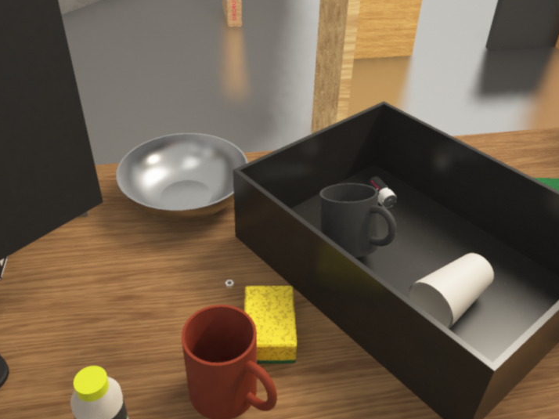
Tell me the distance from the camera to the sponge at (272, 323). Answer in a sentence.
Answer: The depth is 26.1 in.
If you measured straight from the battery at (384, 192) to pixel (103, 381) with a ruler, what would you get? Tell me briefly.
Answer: About 20.0 in.
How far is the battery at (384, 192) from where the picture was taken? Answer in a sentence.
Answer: I'd say 34.3 in.
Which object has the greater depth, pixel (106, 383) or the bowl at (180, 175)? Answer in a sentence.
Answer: The more distant is the bowl at (180, 175).
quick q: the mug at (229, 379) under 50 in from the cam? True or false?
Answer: True
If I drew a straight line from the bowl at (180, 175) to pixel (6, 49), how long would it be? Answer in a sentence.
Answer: My estimate is 16.1 in.
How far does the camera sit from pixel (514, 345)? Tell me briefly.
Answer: Roughly 21.4 in from the viewpoint.
